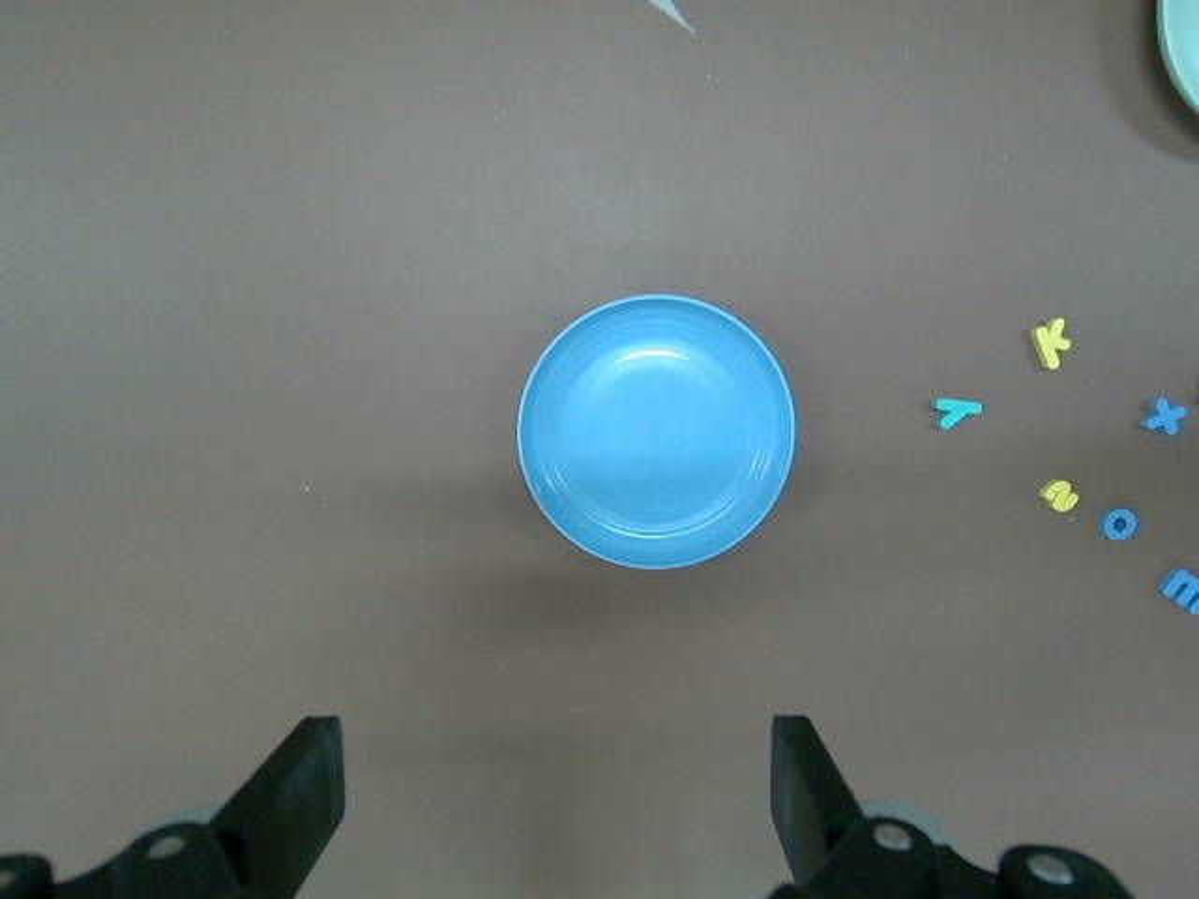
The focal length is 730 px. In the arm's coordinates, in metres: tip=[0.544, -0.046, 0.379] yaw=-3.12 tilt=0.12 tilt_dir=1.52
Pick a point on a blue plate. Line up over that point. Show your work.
Blue plate: pixel (656, 429)
Spot straight below the gripper: (595, 436)
Offset right in the picture ~ 0.045 m
Offset up in the picture ~ 0.003 m
Picture right, in the arm's axes = (cos(yaw), sin(yaw)) = (cos(-3.12), sin(-3.12)) = (-1.000, -0.022)
Picture up, in the arm's axes = (-sin(yaw), cos(yaw)) = (0.022, -1.000)
Move = offset right * picture right + offset up * picture up = 0.045 * (-1.000, -0.022) + 0.003 * (0.022, -1.000) = (-0.045, -0.004) m
Goal = tip + move = (0.544, -0.046) + (-0.045, -0.004) = (0.499, -0.050) m
Length of the move = sqrt((-0.045)**2 + (-0.004)**2) = 0.045 m
Lined up to begin with (within 0.02 m)? 0.045 >= 0.02, so no
